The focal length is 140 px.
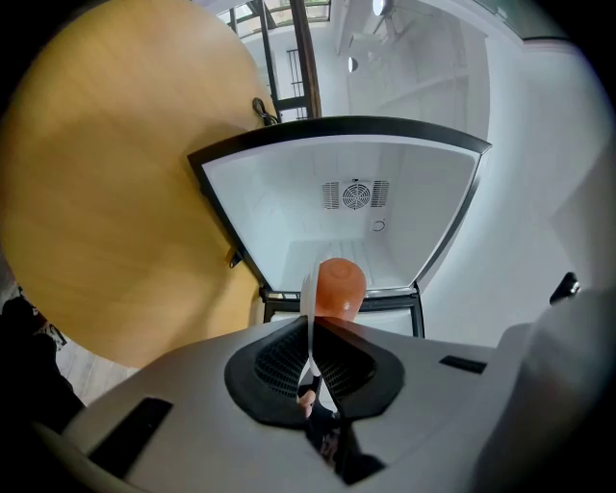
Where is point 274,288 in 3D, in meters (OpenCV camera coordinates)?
(-0.103, 0.126, 0.418)

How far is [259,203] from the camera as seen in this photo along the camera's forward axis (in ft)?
1.076

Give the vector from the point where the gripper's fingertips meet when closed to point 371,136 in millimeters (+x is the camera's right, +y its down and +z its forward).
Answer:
(66, -185, 31)

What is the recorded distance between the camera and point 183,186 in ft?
0.589

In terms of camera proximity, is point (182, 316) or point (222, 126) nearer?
point (182, 316)

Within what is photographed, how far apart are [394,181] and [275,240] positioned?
1.294 feet

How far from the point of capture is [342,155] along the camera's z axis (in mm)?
335

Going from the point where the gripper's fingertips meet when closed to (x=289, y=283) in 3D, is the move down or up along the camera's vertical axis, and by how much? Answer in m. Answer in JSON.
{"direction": "down", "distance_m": 0.065}

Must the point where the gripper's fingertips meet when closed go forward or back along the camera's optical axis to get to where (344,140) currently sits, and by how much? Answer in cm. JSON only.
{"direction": "forward", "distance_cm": 4.0}

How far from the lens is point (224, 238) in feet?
0.945

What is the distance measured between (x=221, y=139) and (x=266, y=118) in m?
0.320

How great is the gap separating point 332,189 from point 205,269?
378 millimetres

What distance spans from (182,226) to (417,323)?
22.31 inches

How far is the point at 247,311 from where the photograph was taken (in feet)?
1.178

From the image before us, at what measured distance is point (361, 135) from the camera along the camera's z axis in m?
0.142

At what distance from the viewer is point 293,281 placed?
450 mm

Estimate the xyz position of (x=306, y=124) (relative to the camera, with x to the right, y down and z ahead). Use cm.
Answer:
(-0.3, -14.1, 14.0)

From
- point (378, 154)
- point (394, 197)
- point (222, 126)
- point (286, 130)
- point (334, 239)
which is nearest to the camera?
point (286, 130)

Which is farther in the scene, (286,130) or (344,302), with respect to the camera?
(286,130)

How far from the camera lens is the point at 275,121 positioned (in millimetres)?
505

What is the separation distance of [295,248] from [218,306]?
33.7cm

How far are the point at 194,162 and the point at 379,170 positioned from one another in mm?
420

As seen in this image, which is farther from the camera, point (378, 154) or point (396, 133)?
point (378, 154)

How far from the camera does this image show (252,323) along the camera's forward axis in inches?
14.73

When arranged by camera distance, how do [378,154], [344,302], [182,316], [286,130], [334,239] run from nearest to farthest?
[344,302]
[286,130]
[182,316]
[378,154]
[334,239]

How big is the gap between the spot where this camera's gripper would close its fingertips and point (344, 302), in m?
0.027

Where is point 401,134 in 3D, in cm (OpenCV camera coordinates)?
(11.2, -13.6, 13.3)
